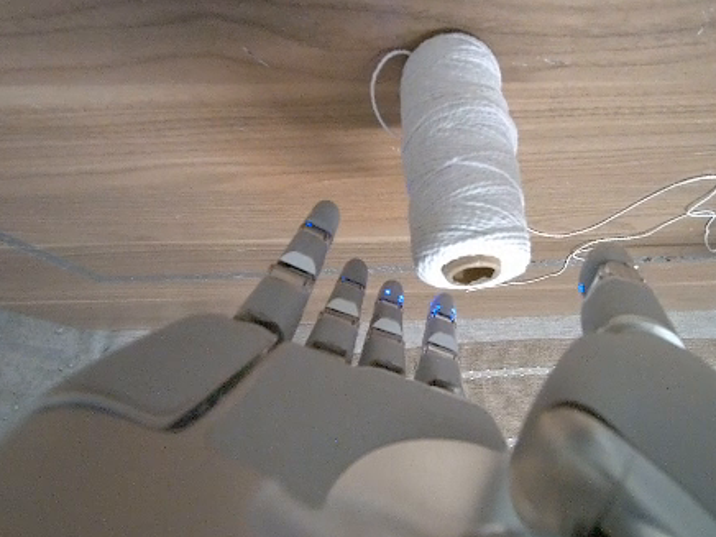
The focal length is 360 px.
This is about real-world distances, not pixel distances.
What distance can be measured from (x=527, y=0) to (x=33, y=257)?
0.47 metres

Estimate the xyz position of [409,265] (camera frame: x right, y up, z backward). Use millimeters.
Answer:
(62, 3, -414)

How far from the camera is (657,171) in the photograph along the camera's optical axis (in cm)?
23.7

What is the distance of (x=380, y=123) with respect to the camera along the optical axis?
21.3 cm

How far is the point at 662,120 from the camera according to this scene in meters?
0.20

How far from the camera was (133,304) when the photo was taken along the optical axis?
557mm

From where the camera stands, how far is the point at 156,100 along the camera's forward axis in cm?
21.0

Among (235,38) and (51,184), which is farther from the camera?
(51,184)

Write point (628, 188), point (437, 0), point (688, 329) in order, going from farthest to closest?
point (688, 329), point (628, 188), point (437, 0)

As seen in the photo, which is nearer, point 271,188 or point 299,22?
point 299,22

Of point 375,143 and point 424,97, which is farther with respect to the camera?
point 375,143

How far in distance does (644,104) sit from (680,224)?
19.1 centimetres

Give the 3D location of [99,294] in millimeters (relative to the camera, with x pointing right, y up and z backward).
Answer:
(-321, -32, -516)

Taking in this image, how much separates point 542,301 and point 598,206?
281 mm

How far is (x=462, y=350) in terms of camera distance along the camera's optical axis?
615mm

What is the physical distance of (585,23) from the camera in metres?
0.15

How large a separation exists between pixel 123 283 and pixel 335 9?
434 mm

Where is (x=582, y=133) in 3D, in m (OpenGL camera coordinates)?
(0.139, 0.077, -0.208)

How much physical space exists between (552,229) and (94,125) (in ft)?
1.13

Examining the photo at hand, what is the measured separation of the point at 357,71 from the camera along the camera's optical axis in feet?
0.60

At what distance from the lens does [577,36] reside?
0.15m

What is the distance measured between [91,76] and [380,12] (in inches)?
5.64

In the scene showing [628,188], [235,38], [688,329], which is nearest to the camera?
[235,38]
